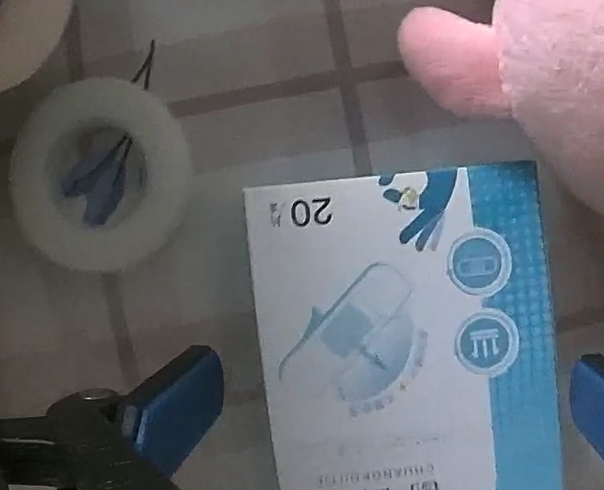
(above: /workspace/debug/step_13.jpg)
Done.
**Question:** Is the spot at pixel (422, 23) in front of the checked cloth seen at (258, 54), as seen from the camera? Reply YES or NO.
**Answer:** YES

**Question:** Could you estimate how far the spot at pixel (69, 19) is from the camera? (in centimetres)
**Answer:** 15.8 centimeters

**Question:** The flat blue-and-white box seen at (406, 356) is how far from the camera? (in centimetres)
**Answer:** 12.1 centimeters

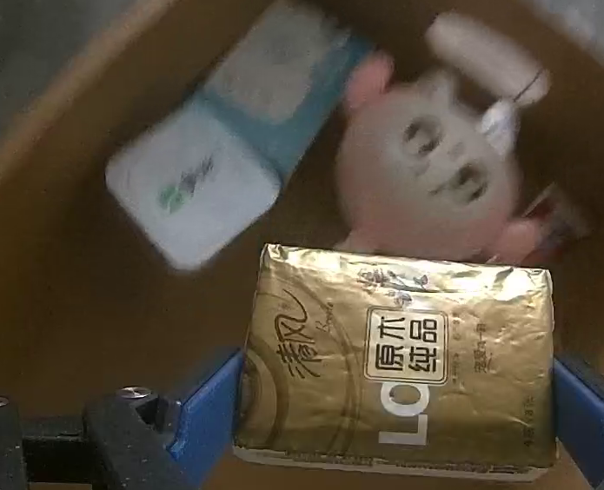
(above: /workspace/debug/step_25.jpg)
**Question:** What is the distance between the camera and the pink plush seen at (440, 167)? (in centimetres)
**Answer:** 29.8 centimeters

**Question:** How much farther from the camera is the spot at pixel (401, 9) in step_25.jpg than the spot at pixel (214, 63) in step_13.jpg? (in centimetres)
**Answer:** 19.2 centimeters

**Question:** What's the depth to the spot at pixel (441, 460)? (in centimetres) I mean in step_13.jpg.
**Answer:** 11.7 centimeters

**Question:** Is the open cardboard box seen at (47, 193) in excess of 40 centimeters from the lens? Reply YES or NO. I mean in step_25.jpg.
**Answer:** NO

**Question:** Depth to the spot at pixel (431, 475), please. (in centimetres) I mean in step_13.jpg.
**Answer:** 11.7 centimeters

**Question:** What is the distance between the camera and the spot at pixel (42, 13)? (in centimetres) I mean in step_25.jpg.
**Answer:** 78.7 centimeters

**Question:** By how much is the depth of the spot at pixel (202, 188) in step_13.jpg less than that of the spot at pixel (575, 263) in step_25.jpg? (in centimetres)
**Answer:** 21.9 centimeters

